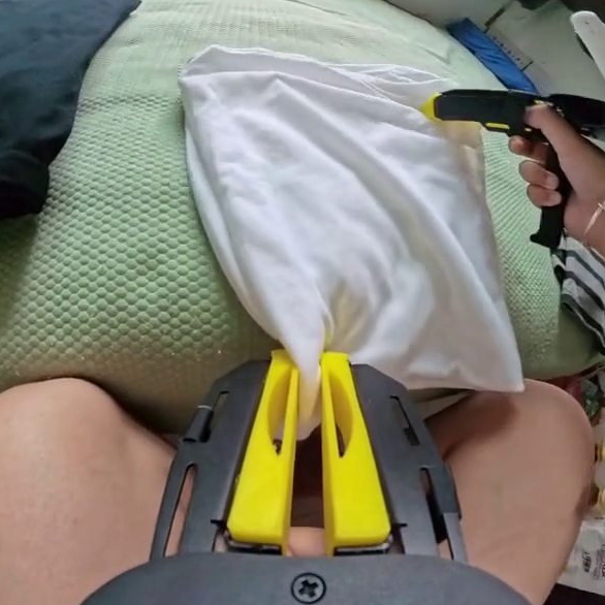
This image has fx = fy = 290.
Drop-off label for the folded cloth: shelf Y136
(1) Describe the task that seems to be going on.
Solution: Someone seems to be folding or straightening a piece of fabric with hand-held grippers.
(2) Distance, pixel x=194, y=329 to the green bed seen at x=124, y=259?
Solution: 65 millimeters
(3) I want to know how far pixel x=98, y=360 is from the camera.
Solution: 154 millimeters
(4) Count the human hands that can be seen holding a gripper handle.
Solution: One hand
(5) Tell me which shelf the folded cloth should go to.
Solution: The folded cloth should go to shelf Y136.
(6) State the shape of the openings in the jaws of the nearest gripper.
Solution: The openings are elongated ovals.
